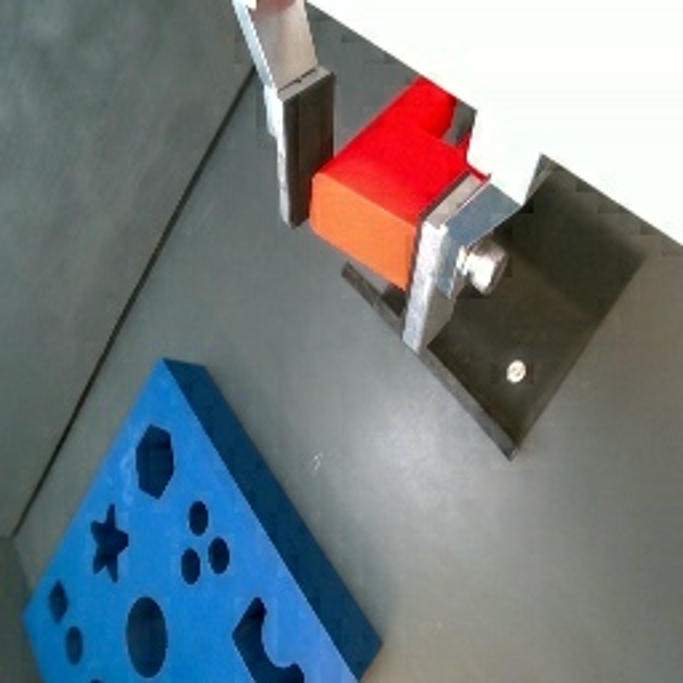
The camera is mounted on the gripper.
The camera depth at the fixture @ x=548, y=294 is 0.26 metres.
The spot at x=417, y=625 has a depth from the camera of 0.28 metres.
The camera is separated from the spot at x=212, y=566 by 0.29 metres.
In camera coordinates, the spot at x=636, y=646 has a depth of 0.23 metres.
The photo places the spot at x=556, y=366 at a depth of 0.26 metres.
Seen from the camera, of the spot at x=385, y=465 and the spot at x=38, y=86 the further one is the spot at x=38, y=86.
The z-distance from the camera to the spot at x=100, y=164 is 0.38 metres.
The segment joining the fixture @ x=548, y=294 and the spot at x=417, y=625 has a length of 0.18 metres.
